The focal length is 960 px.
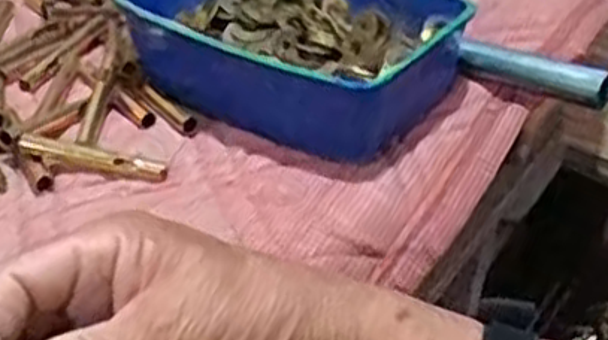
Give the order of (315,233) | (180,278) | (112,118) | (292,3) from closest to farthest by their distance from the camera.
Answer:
1. (180,278)
2. (315,233)
3. (112,118)
4. (292,3)

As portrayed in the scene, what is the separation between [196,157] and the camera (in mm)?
580

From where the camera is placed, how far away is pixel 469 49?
0.629 metres

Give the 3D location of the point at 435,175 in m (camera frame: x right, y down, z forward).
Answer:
(0.080, 0.003, 0.579)

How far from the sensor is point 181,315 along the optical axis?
32.5 centimetres

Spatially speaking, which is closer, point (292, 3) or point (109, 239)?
point (109, 239)

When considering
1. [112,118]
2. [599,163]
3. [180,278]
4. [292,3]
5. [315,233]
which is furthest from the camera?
[599,163]

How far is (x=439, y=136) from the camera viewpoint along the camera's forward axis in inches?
23.69

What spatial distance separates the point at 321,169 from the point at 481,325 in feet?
0.740

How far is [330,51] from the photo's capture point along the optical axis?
63.7 centimetres

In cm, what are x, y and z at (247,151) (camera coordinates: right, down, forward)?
(-3.5, -1.1, 58.6)

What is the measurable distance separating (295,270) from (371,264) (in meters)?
0.181

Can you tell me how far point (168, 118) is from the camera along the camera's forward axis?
1.986ft

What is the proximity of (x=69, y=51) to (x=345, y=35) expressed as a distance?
188 millimetres

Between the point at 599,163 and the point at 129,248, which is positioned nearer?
the point at 129,248

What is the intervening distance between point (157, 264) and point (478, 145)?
0.315 meters

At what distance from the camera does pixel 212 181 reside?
0.559 metres

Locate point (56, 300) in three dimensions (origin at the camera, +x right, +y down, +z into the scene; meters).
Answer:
(-0.085, 0.045, 0.333)

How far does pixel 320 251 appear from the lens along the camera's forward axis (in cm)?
51.3

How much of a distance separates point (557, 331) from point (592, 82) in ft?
1.820

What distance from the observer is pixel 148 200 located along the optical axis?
21.38 inches

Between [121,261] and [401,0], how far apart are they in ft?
1.192

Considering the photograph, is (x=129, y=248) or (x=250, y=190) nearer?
(x=129, y=248)
